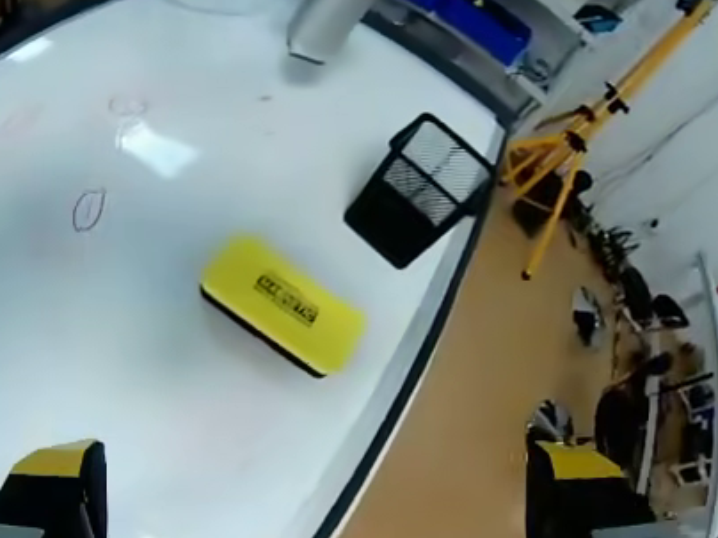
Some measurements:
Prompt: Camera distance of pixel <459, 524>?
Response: 102.6 centimeters

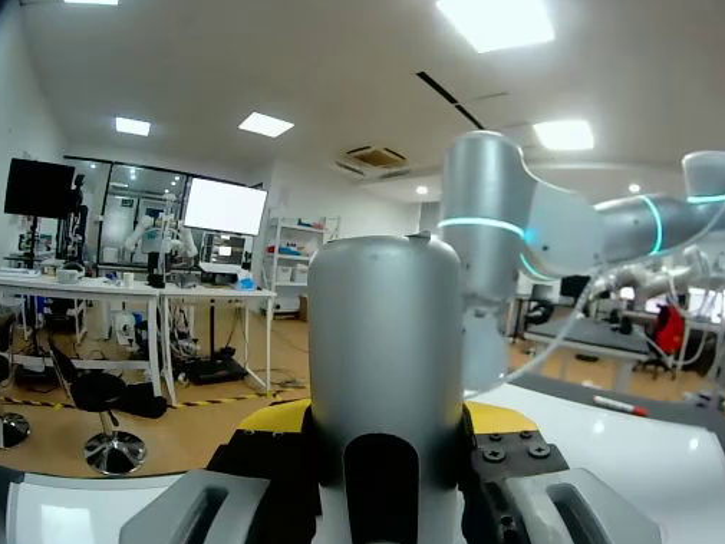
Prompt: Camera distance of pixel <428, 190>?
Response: 535.4 centimeters

